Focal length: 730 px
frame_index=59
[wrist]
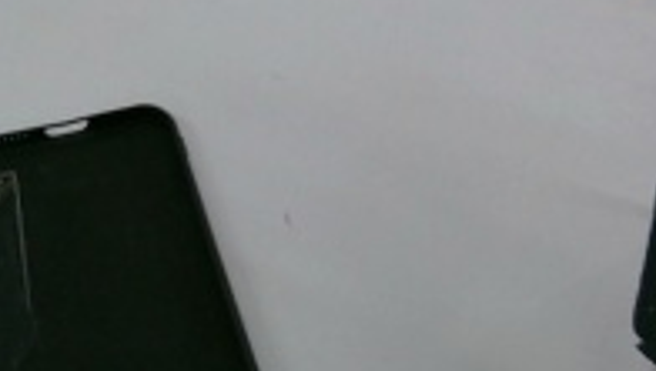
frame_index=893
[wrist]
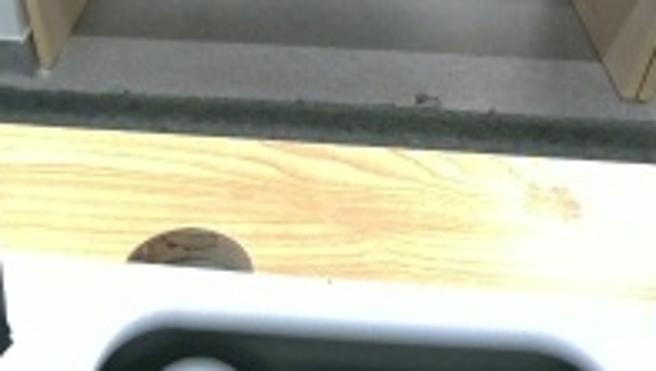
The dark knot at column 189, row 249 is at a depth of 28.0 centimeters.
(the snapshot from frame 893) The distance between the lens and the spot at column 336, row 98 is 142.7 centimeters.
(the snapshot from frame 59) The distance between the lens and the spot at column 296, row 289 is 22.9 centimeters.
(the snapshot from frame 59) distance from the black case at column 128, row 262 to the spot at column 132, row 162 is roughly 4.1 centimeters
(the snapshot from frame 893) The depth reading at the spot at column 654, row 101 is 148.2 centimeters.
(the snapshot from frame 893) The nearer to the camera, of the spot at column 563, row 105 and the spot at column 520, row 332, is the spot at column 520, row 332.
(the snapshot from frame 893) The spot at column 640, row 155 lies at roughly 135.9 centimeters from the camera.
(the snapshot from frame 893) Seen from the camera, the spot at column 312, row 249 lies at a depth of 28.3 centimeters.
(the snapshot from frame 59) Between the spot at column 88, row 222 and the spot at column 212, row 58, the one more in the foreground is the spot at column 88, row 222.
